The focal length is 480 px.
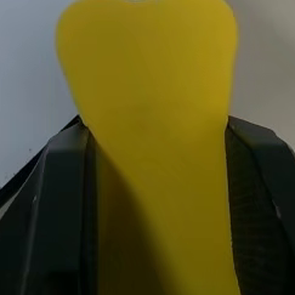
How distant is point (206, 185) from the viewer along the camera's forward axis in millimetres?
94

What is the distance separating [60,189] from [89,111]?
25 millimetres

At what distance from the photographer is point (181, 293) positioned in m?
0.09

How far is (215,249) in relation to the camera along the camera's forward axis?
9.3cm

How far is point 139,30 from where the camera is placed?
3.69 inches

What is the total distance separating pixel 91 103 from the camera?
93 mm

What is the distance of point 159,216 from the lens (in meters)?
0.09

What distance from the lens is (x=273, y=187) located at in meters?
0.07

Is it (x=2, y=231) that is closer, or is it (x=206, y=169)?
(x=2, y=231)

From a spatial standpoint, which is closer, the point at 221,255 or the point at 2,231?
the point at 2,231

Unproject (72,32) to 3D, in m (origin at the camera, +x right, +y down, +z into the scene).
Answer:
(-0.015, -0.023, 0.094)

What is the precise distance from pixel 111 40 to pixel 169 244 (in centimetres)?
4.1

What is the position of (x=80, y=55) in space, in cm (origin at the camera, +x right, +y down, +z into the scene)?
(-1.3, -1.8, 9.3)

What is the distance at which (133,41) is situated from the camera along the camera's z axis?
0.307 feet
